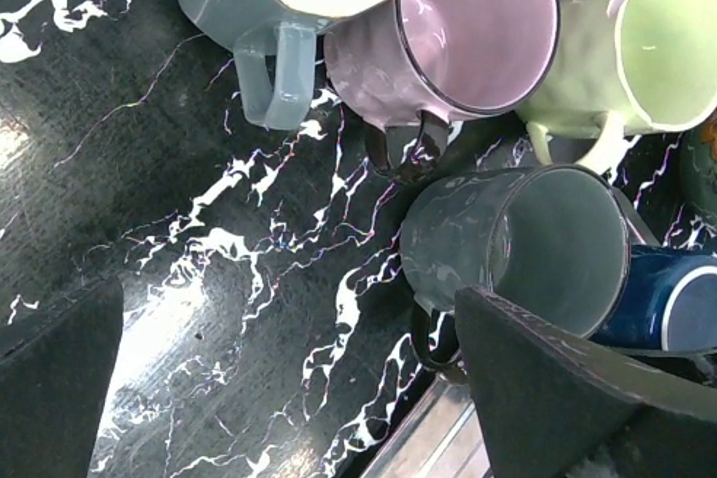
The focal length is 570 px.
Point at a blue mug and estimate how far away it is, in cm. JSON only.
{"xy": [676, 300], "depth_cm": 30.2}
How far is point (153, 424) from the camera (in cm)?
29.1
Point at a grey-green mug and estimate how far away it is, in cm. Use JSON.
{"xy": [516, 239], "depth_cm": 35.0}
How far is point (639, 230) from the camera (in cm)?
39.4
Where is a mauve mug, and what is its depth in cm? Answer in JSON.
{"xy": [472, 21], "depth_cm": 30.3}
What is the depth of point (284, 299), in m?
0.31
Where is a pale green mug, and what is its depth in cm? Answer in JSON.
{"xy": [647, 50], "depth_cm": 32.7}
